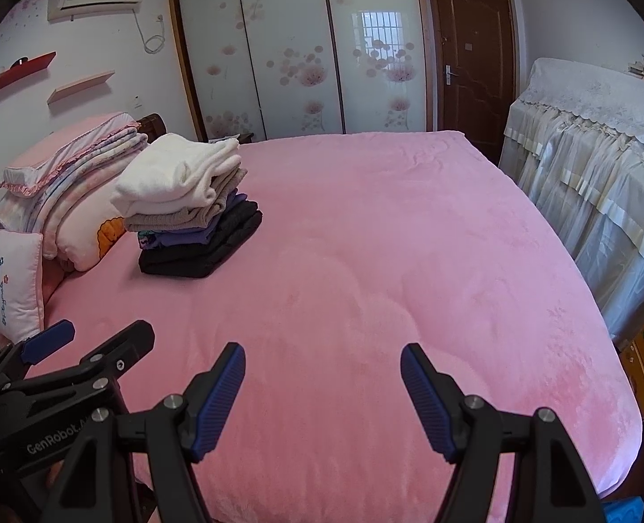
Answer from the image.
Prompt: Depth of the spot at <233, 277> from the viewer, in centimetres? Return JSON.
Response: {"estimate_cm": 59.0}

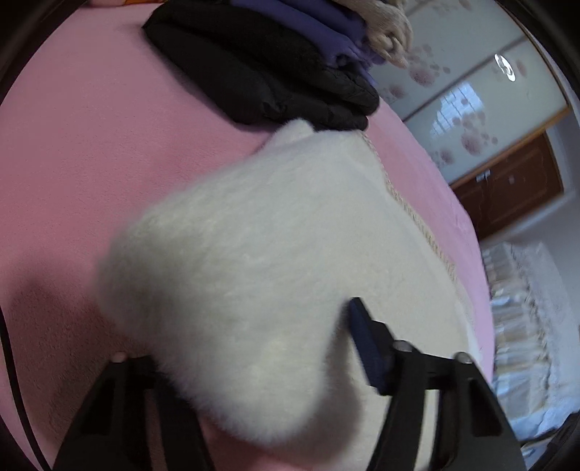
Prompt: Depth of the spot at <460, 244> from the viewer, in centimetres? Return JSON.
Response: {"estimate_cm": 55.7}

